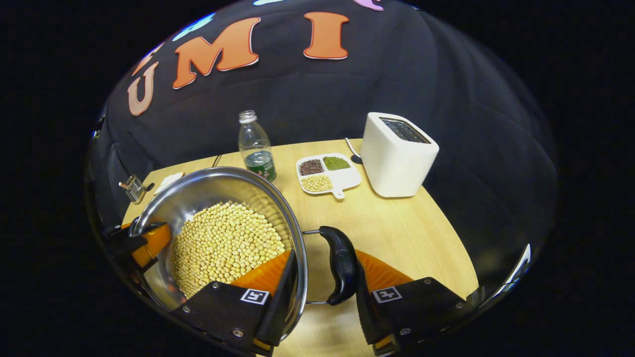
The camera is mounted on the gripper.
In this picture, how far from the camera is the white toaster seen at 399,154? 0.259 metres
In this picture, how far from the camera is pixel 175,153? 0.475 metres
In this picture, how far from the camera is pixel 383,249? 0.249 metres
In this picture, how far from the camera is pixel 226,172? 0.192 metres
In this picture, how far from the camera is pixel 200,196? 0.210 metres
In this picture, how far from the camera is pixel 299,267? 0.109 metres
